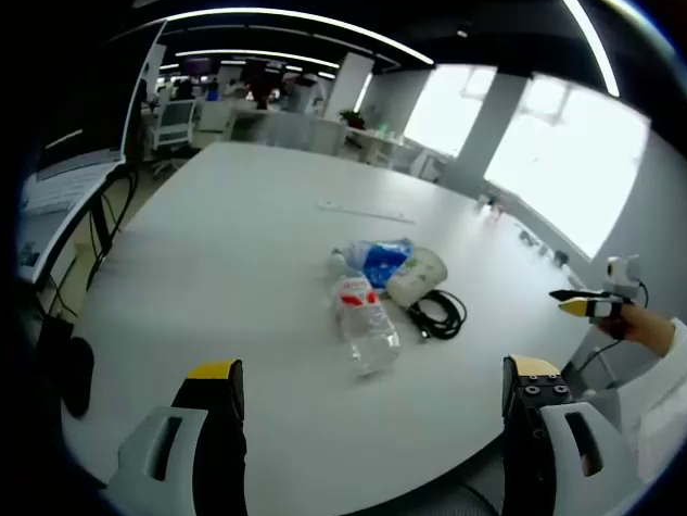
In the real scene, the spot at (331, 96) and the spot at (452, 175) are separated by 3.6 m, point to point.
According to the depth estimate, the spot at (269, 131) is 1.3 m from the camera.
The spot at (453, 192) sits 1.3 m from the camera.
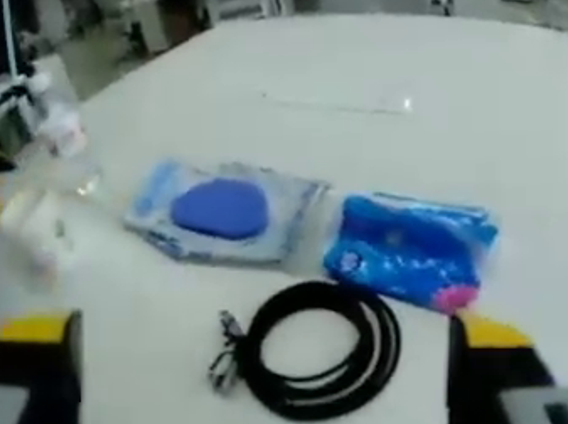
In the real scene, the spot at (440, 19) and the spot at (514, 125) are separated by 0.6 m, point to point.
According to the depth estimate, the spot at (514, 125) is 0.4 m from the camera.
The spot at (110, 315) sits 0.3 m from the camera.
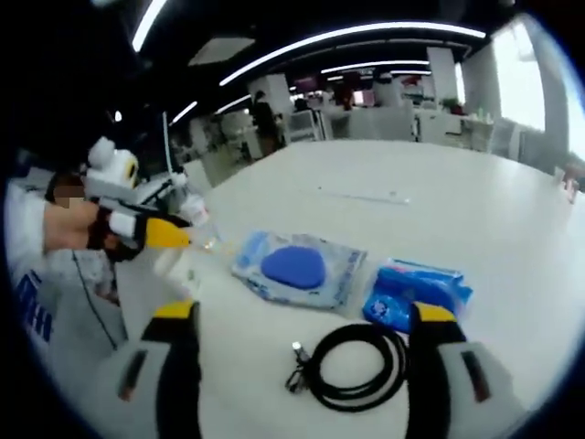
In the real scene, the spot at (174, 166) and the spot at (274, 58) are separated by 5.4 m, point to point.
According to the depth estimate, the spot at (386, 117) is 1.0 m from the camera.
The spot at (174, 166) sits 0.6 m from the camera.
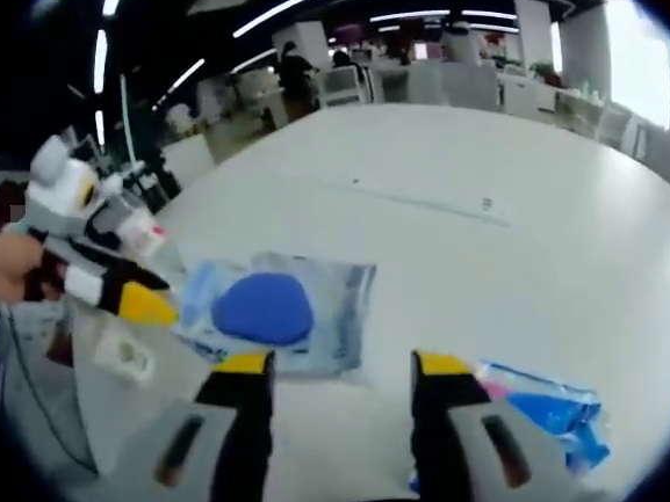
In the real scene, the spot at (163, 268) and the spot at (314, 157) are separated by 0.4 m, point to point.
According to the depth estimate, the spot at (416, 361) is 0.1 m from the camera.
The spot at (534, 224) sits 0.2 m from the camera.
